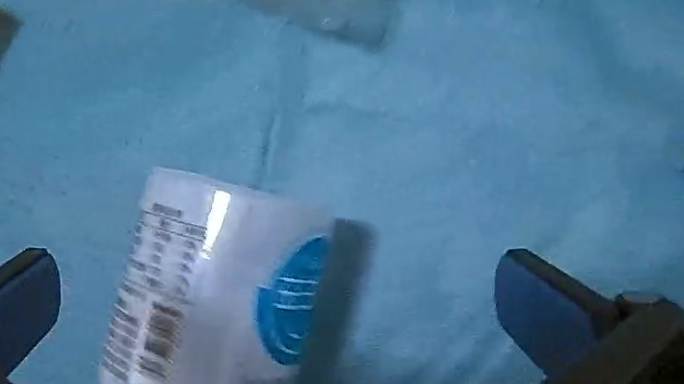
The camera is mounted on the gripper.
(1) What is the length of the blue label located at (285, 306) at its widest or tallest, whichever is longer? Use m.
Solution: 0.033 m
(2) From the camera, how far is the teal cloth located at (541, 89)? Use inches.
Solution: 8.7 in
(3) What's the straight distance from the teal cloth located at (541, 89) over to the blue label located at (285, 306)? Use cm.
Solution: 11.2 cm
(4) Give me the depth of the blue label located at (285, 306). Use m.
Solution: 0.187 m
